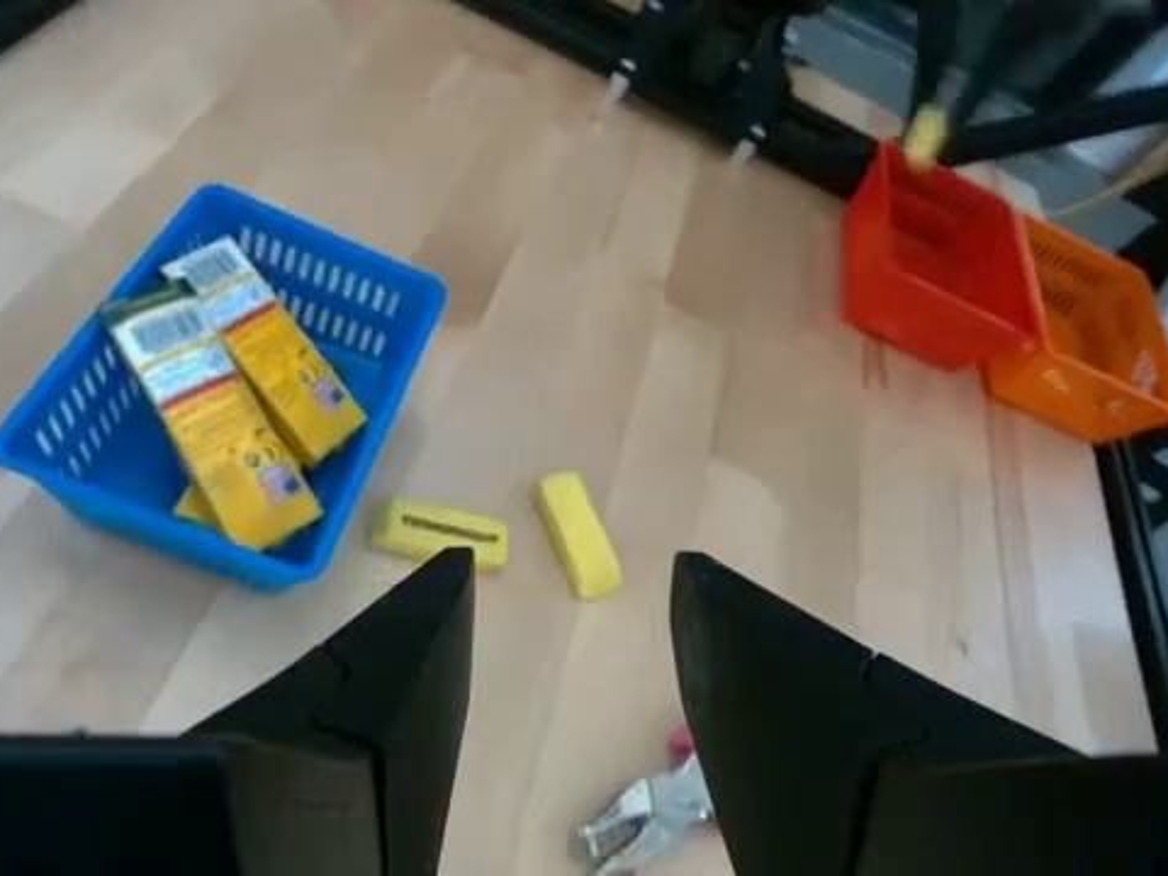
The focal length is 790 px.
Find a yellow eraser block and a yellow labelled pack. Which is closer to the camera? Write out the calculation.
Yellow eraser block: pixel (577, 534), depth ~ 35.7 cm
Yellow labelled pack: pixel (242, 470), depth ~ 29.1 cm
Compare the depths: 29.1 < 35.7
Answer: yellow labelled pack
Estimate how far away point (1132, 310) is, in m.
0.568
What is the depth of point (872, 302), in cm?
50.6
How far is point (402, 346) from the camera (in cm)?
36.2
